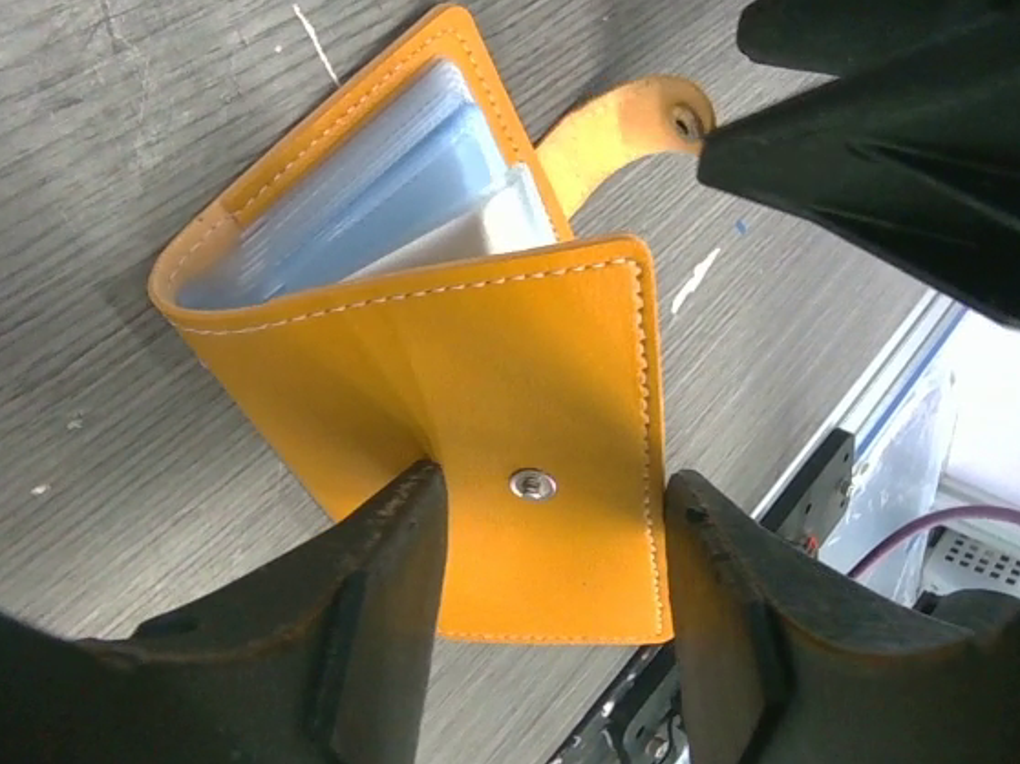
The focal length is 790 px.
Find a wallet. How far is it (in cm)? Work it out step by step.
Position in the image: (399, 309)
Edges: (153, 298), (657, 339)
Size in pixels = sqrt((657 - 153)^2 + (339 - 298)^2) = 506 px
Physical size ≈ 7.8 cm
Distance from the camera = focal length * physical size / size in pixels = 790 * 7.8 / 506 = 12.2 cm
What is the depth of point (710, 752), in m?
0.102
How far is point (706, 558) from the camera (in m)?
0.102
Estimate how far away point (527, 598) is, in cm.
16.7
